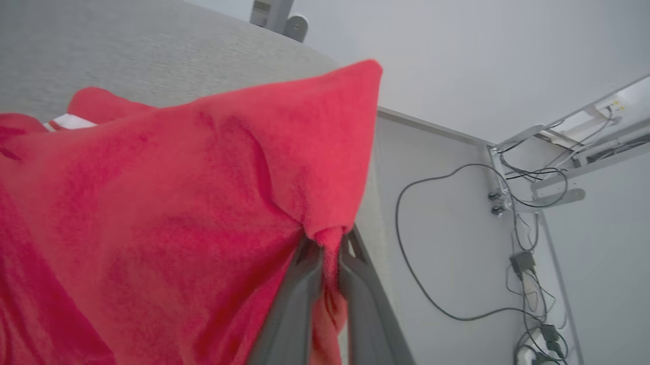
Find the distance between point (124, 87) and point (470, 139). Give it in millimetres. Approximately 1030 millimeters.
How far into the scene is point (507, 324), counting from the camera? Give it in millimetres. Around 714 millimeters.
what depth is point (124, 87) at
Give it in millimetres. Somewhere near 214 millimeters.
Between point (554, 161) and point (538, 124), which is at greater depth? Point (554, 161) is the more distant one.
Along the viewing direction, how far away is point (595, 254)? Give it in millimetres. Somewhere near 719 millimeters.
